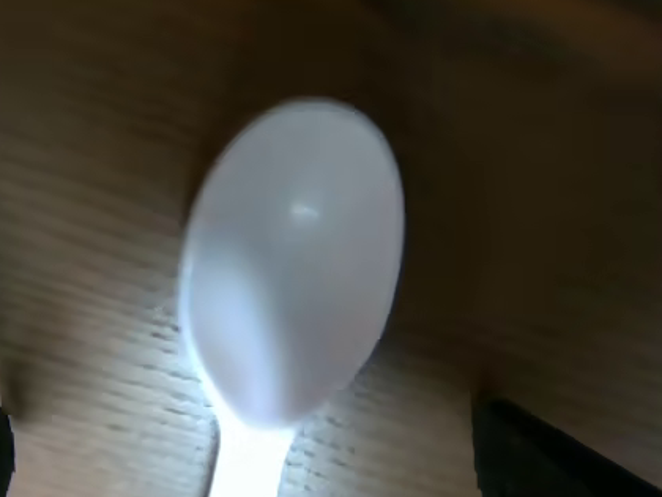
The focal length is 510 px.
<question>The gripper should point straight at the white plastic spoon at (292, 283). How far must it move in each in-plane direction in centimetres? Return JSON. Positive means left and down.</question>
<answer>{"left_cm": -0.7, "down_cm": -3.0}</answer>
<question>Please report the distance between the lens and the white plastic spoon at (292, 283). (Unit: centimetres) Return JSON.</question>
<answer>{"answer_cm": 8.4}</answer>
